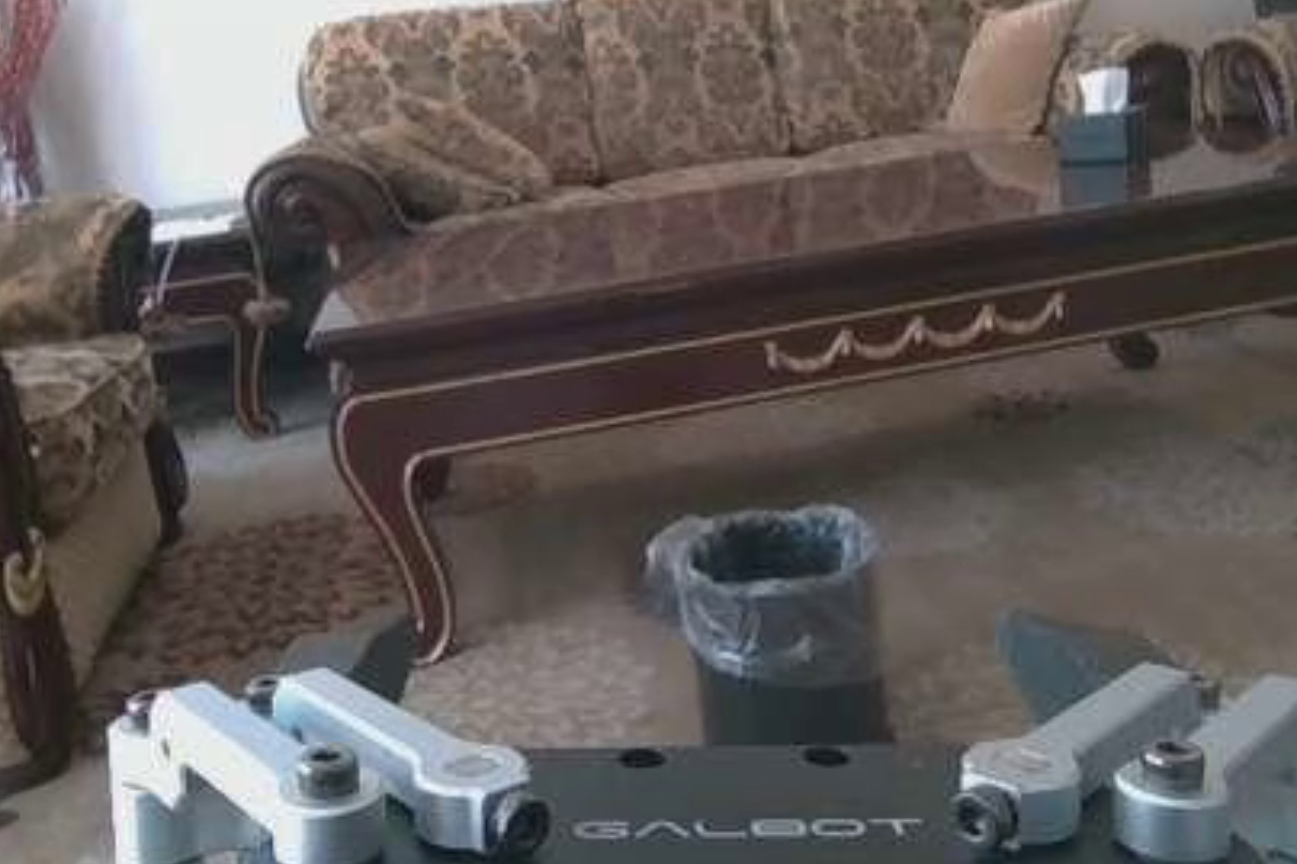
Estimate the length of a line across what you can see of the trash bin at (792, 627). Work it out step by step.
True span ≈ 20.8 cm
Edges: (684, 637), (876, 620)
Span in the image = √((876 − 684)² + (637 − 620)²) = 193 px
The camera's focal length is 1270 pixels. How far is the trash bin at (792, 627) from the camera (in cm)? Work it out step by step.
Distance from the camera = focal length × true span / span in the image = 1270 × 20.8 / 193 = 136.9 cm
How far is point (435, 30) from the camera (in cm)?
340.7
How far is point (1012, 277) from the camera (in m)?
1.84
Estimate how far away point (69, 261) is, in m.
2.19
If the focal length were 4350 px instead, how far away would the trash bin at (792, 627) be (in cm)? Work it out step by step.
Distance from the camera = focal length × true span / span in the image = 4350 × 20.8 / 193 = 468.8 cm
